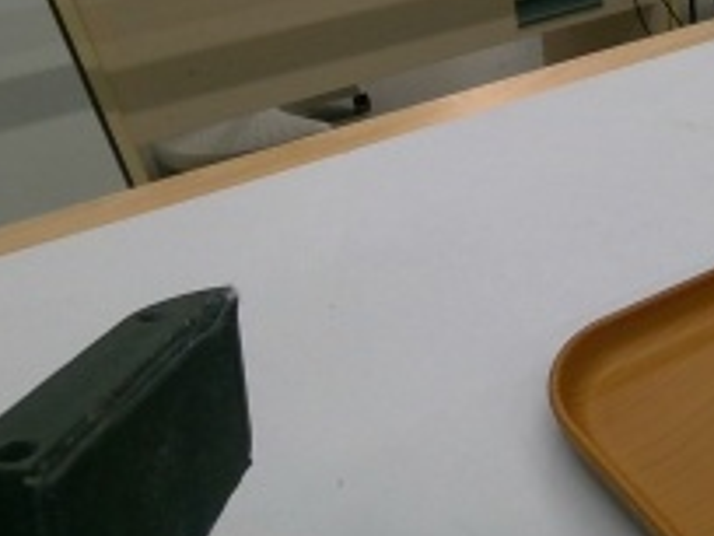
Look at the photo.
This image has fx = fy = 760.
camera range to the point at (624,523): 0.176 metres
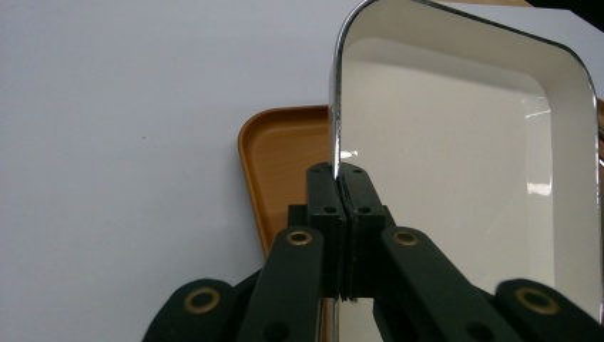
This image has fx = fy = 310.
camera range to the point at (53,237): 0.150 metres
